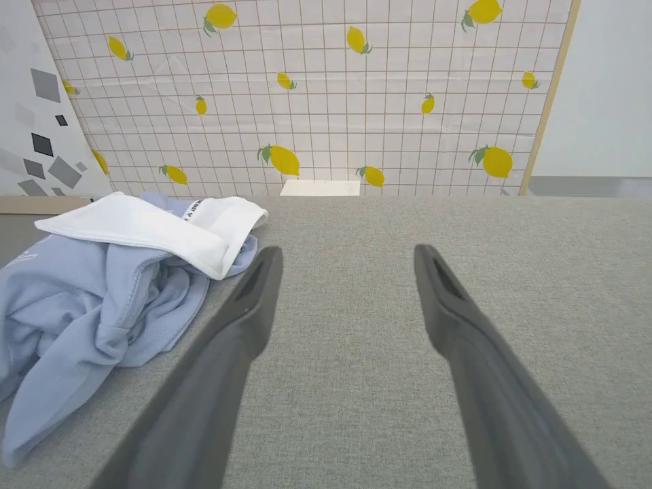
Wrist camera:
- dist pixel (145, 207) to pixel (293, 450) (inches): 8.3
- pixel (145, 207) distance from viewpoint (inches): 10.6
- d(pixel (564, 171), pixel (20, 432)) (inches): 53.0
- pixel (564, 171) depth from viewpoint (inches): 41.4
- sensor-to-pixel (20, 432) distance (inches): 7.3
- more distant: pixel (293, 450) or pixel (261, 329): pixel (293, 450)
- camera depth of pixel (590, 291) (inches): 10.5
